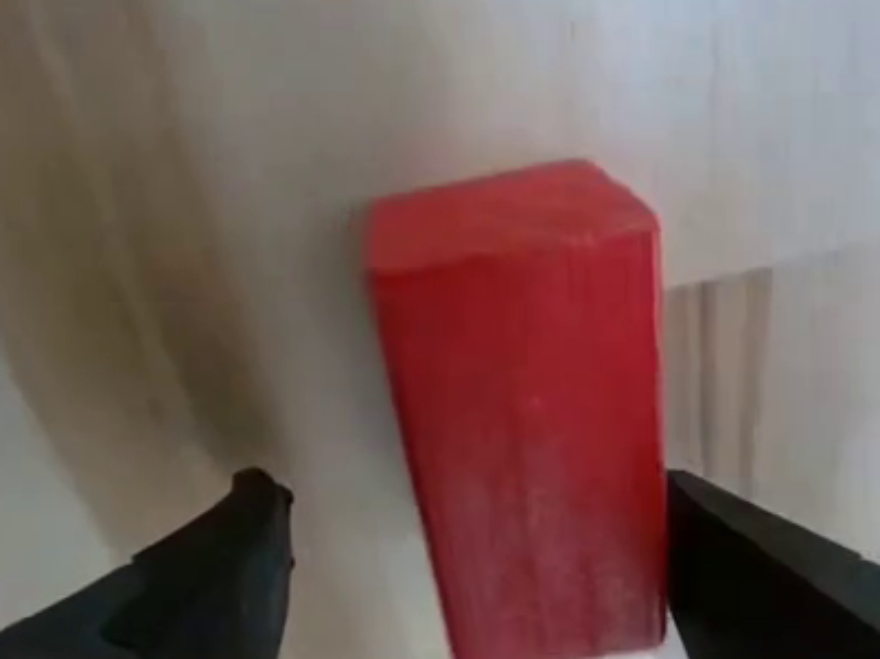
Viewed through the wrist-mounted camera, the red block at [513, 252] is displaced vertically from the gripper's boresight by 43 mm up.
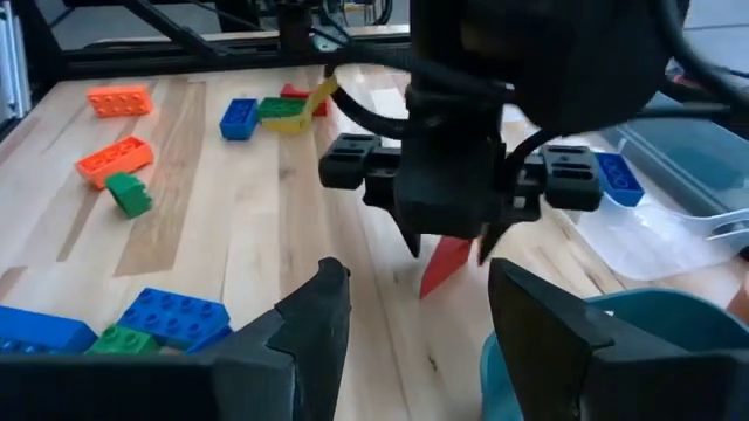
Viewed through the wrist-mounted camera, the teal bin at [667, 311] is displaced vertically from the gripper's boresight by 72 mm down.
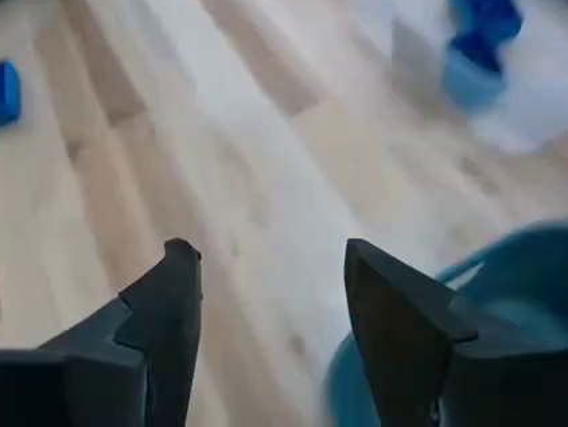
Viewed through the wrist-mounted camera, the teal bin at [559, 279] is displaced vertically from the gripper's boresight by 60 mm down.
